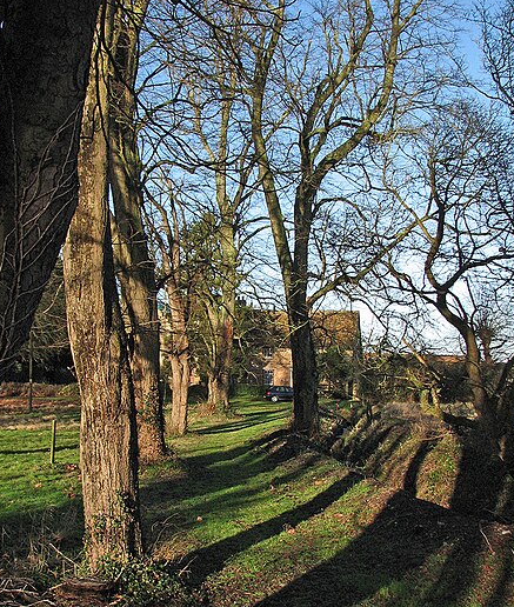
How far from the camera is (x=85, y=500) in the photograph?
21.5ft

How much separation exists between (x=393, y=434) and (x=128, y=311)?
7.65 metres

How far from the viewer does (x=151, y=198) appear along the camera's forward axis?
45.9 feet

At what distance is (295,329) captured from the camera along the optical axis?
16.2 meters

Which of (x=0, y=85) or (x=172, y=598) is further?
(x=172, y=598)

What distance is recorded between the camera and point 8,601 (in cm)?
512

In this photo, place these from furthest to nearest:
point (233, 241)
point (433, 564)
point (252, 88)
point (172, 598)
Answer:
point (233, 241), point (252, 88), point (433, 564), point (172, 598)

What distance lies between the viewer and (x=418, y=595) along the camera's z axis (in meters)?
6.81

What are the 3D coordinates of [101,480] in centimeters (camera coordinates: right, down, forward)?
(-153, 174, 655)

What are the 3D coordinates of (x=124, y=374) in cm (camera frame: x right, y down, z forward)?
(-137, 74, 691)

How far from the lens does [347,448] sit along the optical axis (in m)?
18.6

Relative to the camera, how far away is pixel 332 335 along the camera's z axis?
58.7ft

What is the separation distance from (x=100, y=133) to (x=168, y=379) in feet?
99.1

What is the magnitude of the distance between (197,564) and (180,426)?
13.4m

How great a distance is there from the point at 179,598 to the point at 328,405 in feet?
84.7

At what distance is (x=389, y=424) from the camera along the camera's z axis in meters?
18.0

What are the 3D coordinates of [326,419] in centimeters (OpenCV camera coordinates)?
(242, 405, 2331)

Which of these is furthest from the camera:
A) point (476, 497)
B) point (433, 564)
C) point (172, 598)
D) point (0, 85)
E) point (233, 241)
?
point (233, 241)

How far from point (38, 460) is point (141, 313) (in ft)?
14.1

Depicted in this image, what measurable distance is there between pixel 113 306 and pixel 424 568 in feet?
14.8

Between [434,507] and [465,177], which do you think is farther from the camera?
[465,177]

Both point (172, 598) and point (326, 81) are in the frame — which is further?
point (326, 81)

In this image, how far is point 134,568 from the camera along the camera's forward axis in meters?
6.34
